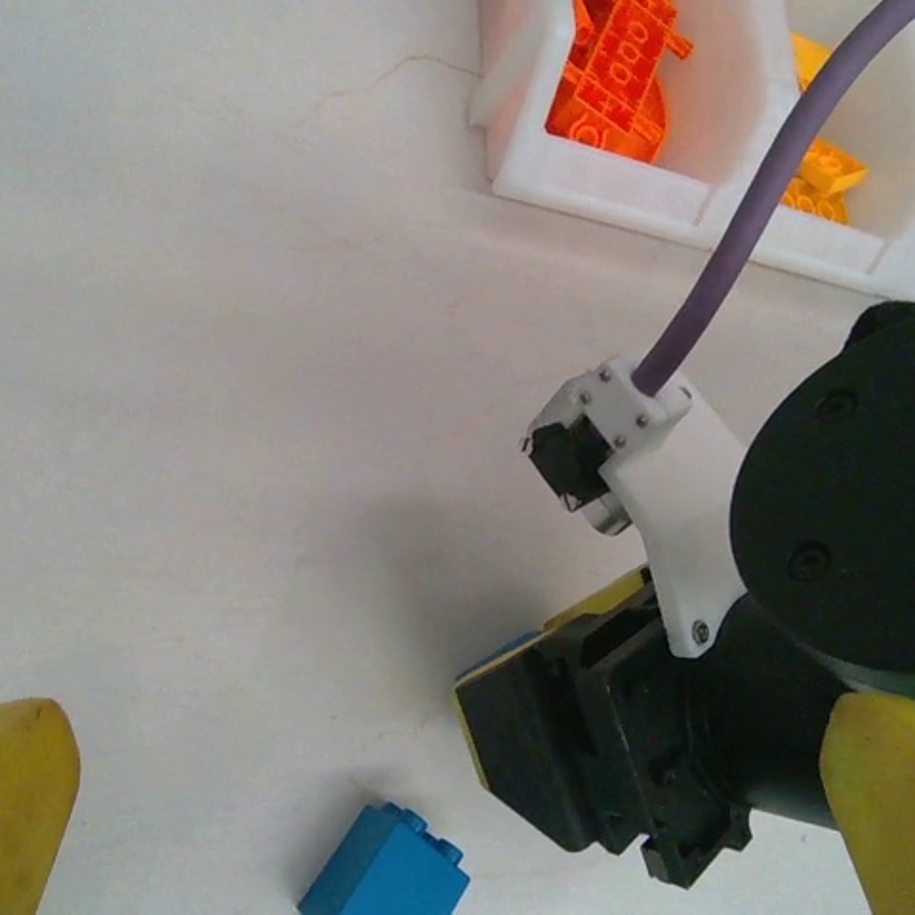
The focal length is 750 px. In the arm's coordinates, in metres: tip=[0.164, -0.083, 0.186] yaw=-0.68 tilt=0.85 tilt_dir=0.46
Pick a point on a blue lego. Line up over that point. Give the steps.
Blue lego: pixel (389, 868)
Where the gripper would land: (220, 708)
Error right in the image ≈ 0.049 m
Error up in the image ≈ -0.046 m
Image right, in the arm's axes = (cos(yaw), sin(yaw)) = (cos(-0.68), sin(-0.68)) = (0.778, -0.629)
Image up, in the arm's axes = (-sin(yaw), cos(yaw)) = (0.629, 0.778)
Move = error right × image right + error up × image up = 0.049 × (0.778, -0.629) + (-0.046) × (0.629, 0.778) = (0.009, -0.067) m
New position = tip + move = (0.164, -0.083) + (0.009, -0.067) = (0.173, -0.150) m
Length of the move = √(0.009² + (-0.067)²) = 0.068 m
Lined up before the move (within 0.02 m)? 0.068 ≥ 0.02, so no
